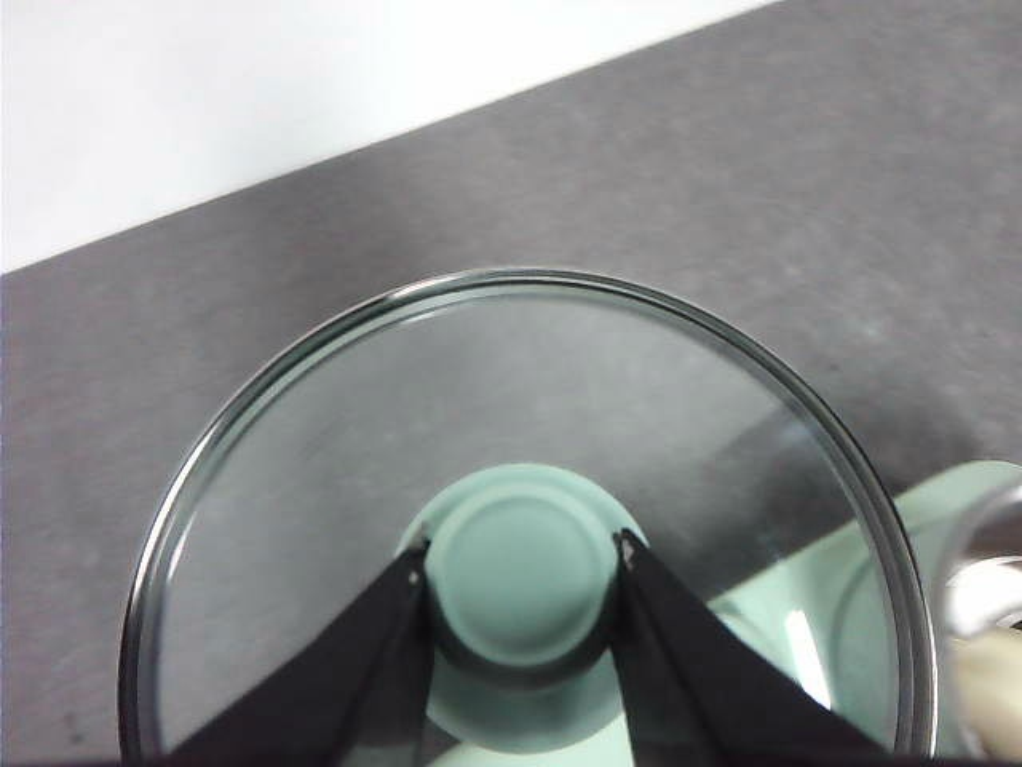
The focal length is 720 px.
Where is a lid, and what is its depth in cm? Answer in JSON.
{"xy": [746, 504], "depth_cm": 40.3}
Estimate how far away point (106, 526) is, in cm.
39.5
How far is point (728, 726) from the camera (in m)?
0.071
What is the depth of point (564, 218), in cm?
49.5
